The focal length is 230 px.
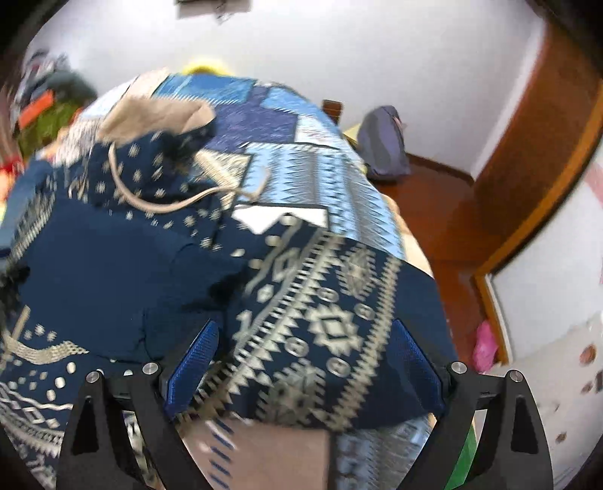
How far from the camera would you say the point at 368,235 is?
0.222 metres

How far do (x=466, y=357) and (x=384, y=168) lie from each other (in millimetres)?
1024

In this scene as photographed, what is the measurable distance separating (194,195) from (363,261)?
0.164 m

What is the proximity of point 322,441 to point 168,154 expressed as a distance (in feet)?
0.907

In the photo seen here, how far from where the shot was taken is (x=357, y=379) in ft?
0.429

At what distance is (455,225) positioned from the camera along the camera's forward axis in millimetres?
1181

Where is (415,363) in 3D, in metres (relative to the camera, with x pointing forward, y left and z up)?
(0.079, -0.046, -0.044)

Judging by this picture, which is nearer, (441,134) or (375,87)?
(375,87)

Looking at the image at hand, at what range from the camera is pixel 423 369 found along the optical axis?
0.237 feet

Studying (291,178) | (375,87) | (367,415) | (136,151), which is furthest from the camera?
(375,87)

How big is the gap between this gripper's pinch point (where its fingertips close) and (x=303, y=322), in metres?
0.022

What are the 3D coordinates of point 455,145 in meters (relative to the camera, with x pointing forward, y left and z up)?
(1.351, -1.157, 0.833)

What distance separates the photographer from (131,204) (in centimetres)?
17.6

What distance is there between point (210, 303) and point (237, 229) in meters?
0.072

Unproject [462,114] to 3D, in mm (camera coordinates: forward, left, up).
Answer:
(1124, -1118, 987)

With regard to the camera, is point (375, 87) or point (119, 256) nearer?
point (119, 256)

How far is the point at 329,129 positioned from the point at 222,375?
425mm

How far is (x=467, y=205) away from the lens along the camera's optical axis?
134.8cm

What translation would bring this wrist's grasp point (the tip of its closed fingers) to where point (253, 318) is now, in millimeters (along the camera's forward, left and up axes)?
(16, 34, -5)

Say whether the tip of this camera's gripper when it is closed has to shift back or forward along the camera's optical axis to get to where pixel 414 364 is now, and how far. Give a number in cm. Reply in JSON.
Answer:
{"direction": "back", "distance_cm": 4.9}

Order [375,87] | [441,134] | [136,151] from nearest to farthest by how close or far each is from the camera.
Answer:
1. [136,151]
2. [375,87]
3. [441,134]

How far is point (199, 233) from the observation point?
175 millimetres

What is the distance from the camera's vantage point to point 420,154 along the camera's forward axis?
1.454 m

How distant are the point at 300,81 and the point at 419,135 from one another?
2.913ft

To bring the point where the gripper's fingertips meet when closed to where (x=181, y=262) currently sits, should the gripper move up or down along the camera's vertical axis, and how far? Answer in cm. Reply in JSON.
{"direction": "up", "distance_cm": 3.1}

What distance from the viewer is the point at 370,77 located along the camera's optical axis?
1.016 meters

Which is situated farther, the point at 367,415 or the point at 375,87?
the point at 375,87
